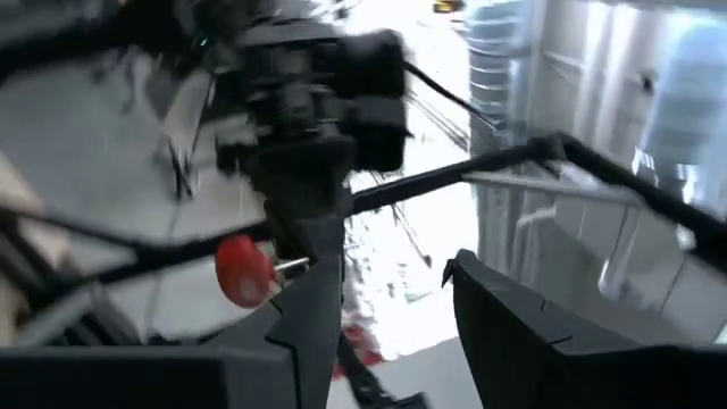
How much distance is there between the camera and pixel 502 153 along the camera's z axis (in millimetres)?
746

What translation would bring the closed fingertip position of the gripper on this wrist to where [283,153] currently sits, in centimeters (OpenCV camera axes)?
(-5.8, -5.0, 10.3)

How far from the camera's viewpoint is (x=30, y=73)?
1.583 ft

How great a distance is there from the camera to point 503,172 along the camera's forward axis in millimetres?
749

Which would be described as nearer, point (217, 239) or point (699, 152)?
point (217, 239)

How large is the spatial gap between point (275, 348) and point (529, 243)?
135.63 inches

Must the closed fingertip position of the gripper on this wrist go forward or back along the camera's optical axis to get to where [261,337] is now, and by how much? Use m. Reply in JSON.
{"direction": "back", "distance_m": 0.050}

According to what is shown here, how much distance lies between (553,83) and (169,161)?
3.086 m

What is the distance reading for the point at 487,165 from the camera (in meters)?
0.736

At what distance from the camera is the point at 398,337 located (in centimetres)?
389.7

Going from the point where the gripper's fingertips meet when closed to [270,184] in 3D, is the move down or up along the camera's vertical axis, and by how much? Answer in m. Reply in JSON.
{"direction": "up", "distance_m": 0.033}

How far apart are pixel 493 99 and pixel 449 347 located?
2.482m

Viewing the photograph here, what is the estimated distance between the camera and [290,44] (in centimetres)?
19.7

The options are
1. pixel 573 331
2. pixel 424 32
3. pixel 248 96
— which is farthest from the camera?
pixel 424 32

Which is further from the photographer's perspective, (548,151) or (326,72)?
(548,151)

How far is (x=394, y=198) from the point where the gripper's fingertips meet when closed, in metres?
0.595

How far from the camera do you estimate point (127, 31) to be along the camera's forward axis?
466mm

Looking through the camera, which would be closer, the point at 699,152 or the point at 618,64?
the point at 699,152

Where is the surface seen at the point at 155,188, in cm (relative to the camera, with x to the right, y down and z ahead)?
(-170.9, -16.2, 296.6)

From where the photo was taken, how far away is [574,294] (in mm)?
3120

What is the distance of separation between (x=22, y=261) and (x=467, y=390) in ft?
11.868

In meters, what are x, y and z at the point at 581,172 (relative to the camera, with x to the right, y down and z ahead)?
(0.401, -0.067, 0.683)

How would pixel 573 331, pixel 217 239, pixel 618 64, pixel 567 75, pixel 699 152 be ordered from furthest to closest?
pixel 567 75, pixel 618 64, pixel 699 152, pixel 217 239, pixel 573 331

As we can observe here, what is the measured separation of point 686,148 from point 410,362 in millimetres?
3062

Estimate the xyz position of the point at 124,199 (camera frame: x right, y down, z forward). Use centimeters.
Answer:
(-166.0, -5.9, 250.9)

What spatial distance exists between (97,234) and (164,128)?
124.42 inches

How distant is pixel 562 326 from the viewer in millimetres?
64
